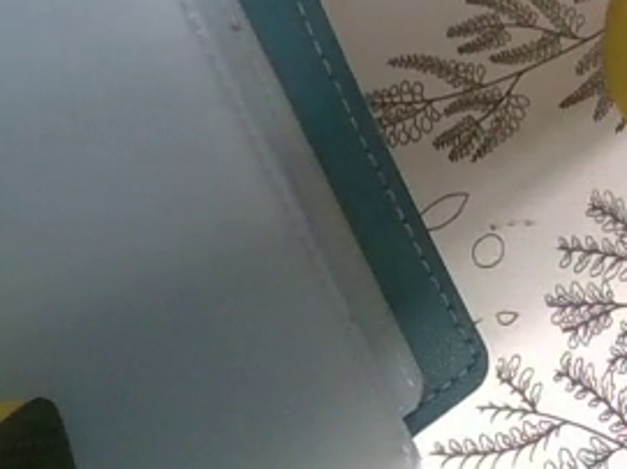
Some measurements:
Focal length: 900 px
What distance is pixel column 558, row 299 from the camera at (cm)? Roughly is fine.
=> Roughly 16 centimeters from the viewpoint.
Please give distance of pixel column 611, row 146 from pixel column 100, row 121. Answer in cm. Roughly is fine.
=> About 9 centimeters, straight-line.
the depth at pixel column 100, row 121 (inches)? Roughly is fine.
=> It's roughly 4 inches from the lens.
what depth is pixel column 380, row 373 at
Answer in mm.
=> The camera is 124 millimeters from pixel column 380, row 373.
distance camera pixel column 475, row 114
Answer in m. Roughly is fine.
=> 0.15 meters or so.
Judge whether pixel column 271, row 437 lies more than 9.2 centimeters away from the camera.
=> yes
